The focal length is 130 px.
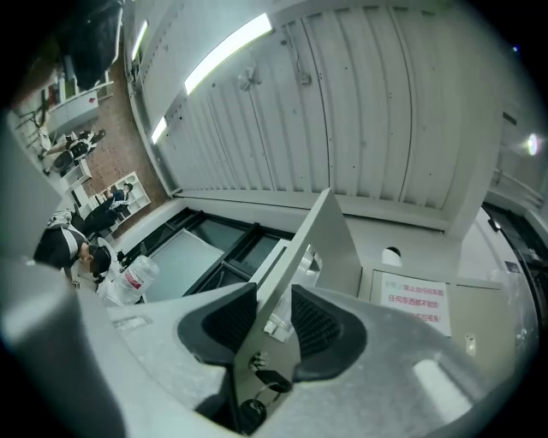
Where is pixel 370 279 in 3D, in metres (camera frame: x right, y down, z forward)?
(0.227, 0.142, 0.252)

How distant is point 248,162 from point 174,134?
225.6cm

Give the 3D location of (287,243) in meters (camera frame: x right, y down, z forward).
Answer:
(0.045, 0.086, 0.472)

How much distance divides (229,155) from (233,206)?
795 millimetres

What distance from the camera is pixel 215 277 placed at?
1.259 meters

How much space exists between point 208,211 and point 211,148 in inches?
51.85

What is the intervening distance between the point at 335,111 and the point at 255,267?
1766 mm

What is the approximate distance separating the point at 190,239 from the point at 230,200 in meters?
1.026

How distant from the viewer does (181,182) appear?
3374mm

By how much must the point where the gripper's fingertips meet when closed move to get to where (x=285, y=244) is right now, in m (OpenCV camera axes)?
(0.046, 0.036, 0.364)

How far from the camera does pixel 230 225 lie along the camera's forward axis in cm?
222.4

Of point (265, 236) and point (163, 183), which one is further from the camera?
point (163, 183)

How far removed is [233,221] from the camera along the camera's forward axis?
7.141 feet

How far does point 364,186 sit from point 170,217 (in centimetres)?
413.1

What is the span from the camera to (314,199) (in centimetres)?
139.4

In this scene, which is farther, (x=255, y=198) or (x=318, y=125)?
(x=255, y=198)

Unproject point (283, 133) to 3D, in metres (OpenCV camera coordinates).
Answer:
(0.093, -0.910, 1.214)

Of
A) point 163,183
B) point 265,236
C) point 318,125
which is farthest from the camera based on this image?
point 163,183

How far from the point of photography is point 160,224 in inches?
107.37

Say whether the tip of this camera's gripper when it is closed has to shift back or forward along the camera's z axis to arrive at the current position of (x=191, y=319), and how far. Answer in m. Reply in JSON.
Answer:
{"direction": "back", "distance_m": 0.056}

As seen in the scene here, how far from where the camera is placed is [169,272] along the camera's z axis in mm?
1491

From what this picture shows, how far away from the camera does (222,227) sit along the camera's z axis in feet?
7.382

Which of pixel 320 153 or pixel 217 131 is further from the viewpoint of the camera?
pixel 217 131

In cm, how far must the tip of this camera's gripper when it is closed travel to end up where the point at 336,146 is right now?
132.0

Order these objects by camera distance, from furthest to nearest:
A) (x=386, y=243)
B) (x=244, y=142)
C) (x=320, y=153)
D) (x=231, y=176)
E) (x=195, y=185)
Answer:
(x=195, y=185)
(x=231, y=176)
(x=244, y=142)
(x=320, y=153)
(x=386, y=243)

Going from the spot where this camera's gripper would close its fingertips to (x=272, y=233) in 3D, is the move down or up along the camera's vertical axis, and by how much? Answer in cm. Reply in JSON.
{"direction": "down", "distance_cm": 13.9}

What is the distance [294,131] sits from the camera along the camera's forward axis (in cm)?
114.3
